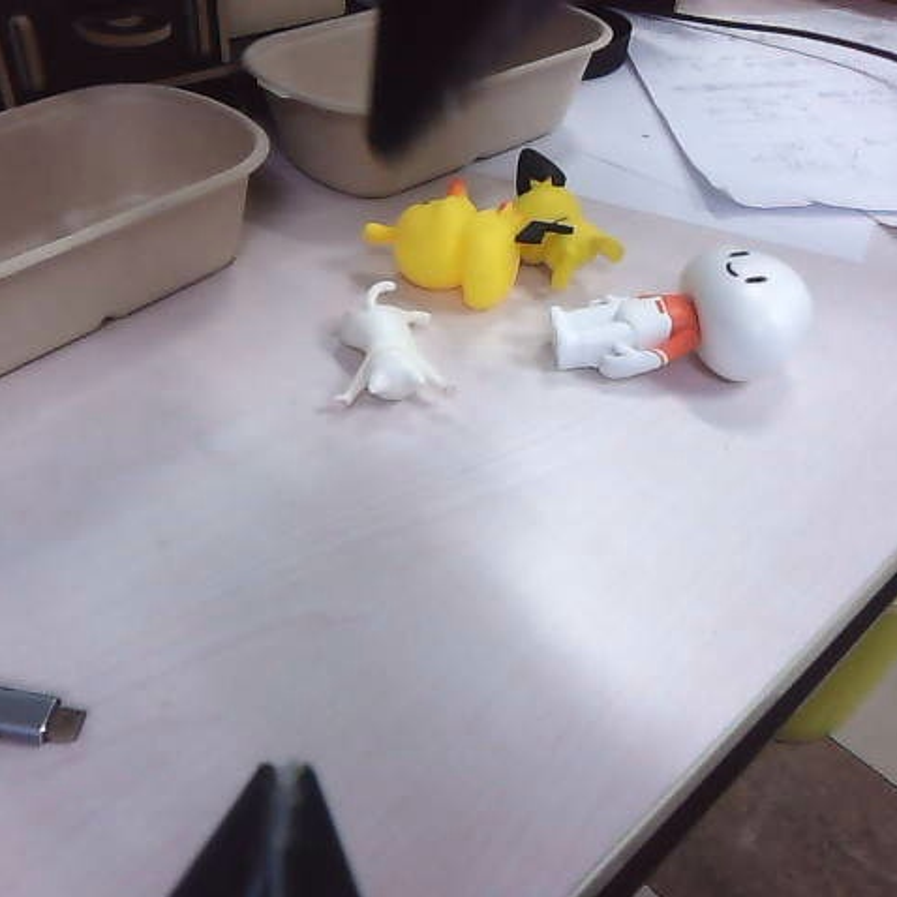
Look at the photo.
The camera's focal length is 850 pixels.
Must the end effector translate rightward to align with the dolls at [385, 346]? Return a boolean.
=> true
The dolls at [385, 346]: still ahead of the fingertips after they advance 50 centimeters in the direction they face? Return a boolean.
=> false
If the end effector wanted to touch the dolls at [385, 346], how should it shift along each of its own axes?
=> 1.2 centimeters to the right, 3.7 centimeters down and 22.6 centimeters forward
